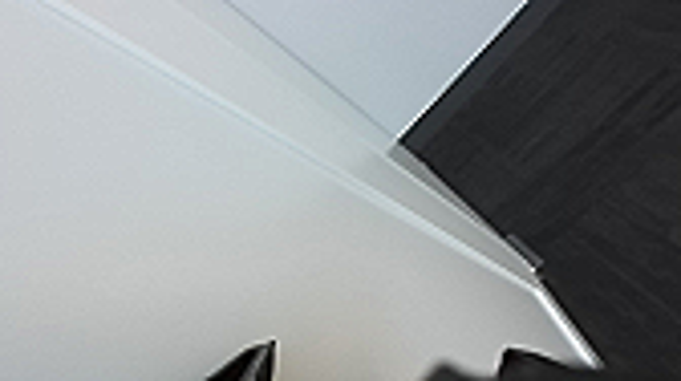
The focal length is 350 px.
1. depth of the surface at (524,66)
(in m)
1.061 meters
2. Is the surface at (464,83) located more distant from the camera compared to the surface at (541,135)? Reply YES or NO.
YES
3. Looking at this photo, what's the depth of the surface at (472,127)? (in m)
1.125 meters
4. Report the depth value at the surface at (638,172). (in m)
0.776 meters
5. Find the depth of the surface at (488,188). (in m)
1.017 meters
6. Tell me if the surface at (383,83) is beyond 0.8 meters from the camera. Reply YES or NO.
YES
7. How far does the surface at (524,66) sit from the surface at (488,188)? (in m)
0.393 meters
